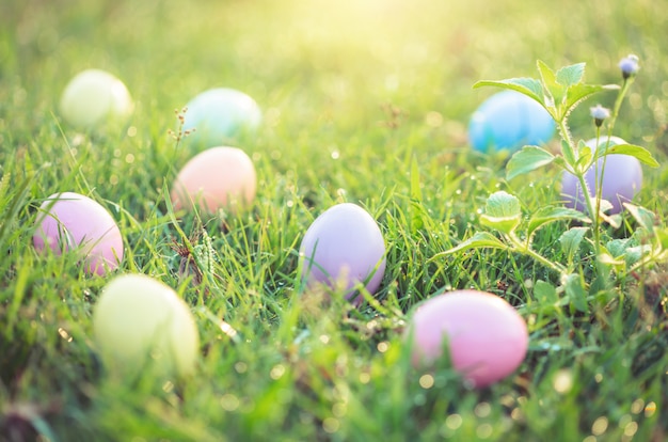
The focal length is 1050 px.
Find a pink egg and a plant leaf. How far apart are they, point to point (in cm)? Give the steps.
Pink egg: pixel (470, 334), depth ≈ 46.0 cm
Plant leaf: pixel (476, 243), depth ≈ 52.3 cm
Gap across the image ≈ 4.0 cm
Depth gap = 52.3 - 46.0 = 6.3 cm
Distance = √(gap across the image² + depth gap²) = √(4.0² + 6.3²) = 7.5 cm
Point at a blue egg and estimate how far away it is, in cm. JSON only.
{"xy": [509, 123], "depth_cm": 72.6}
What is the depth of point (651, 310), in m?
0.504
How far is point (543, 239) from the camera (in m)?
0.575
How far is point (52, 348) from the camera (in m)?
0.474
